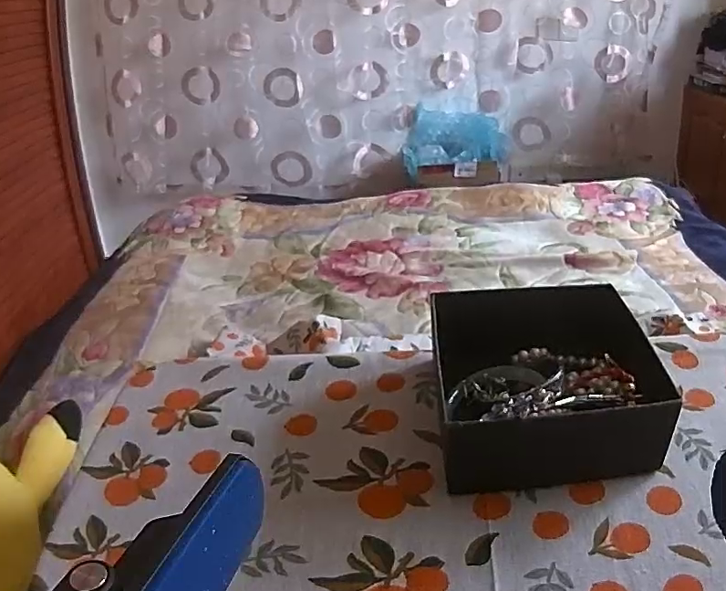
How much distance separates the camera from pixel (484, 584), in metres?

0.24

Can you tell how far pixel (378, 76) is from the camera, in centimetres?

197

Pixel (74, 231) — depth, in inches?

47

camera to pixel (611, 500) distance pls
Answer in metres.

0.27

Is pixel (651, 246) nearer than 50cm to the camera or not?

No.

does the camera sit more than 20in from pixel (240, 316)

Yes.

